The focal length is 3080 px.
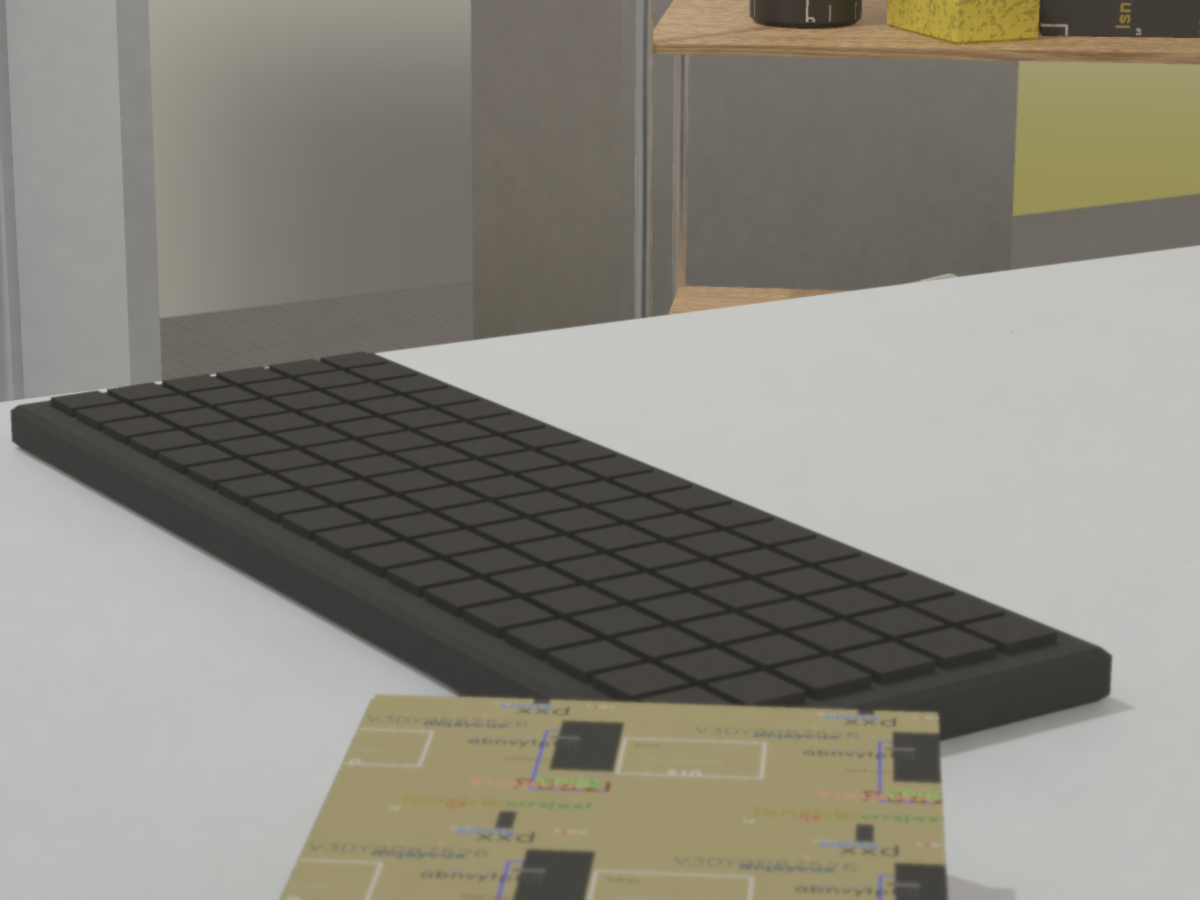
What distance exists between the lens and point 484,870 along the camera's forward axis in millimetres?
559

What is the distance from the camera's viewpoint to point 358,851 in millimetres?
567

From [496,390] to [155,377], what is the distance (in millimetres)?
369

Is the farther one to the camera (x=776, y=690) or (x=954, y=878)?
(x=776, y=690)

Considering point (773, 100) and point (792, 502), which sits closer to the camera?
point (792, 502)

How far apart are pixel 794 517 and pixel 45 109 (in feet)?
2.440

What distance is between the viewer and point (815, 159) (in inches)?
134.82

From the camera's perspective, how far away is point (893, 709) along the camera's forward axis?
2.307ft

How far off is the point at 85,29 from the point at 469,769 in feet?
2.800

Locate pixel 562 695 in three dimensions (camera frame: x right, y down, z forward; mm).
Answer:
(-9, 56, 706)

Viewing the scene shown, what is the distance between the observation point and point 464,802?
1.936 feet

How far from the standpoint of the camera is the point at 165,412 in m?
0.937

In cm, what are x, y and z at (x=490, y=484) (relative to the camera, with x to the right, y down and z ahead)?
(-3.1, 1.0, 86.1)

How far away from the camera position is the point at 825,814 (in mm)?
585

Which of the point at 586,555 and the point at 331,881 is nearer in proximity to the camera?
the point at 331,881

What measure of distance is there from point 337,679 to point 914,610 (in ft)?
0.470

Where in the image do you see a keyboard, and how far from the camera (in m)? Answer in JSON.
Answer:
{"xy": [542, 552], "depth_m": 0.800}

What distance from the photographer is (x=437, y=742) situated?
62.1 centimetres
